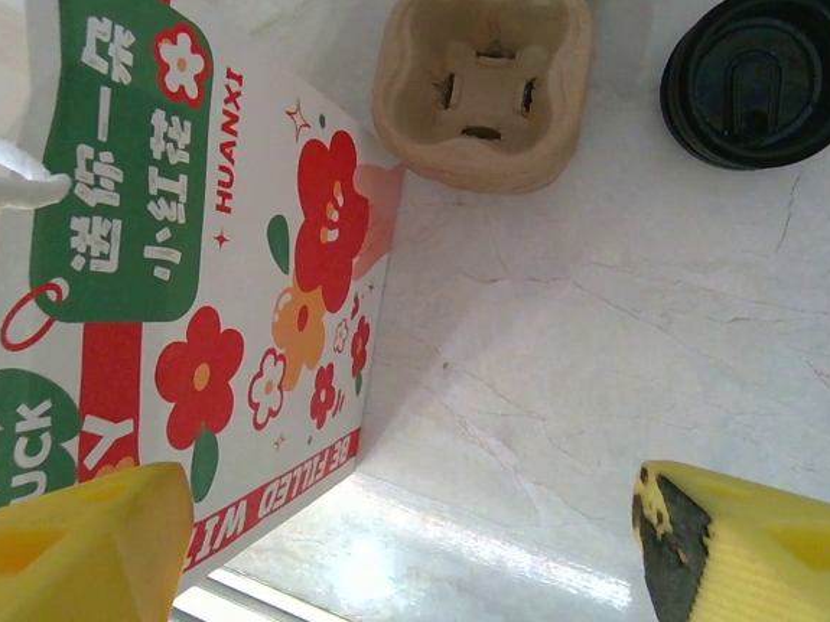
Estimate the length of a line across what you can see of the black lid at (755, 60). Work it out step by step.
Physical size ≈ 8.9 cm
Edge pixels: (726, 0), (804, 157)
Size in the image = √((804 - 726)² + (157 - 0)²) = 175 px
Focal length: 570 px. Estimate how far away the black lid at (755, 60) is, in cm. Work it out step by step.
Distance = focal length × physical size / size in the image = 570 × 8.9 / 175 = 29.0 cm
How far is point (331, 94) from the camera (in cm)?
40.0
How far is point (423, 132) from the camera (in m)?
0.314
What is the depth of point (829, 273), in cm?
30.8
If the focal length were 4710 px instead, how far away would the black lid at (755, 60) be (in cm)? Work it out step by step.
Distance = focal length × physical size / size in the image = 4710 × 8.9 / 175 = 239.5 cm
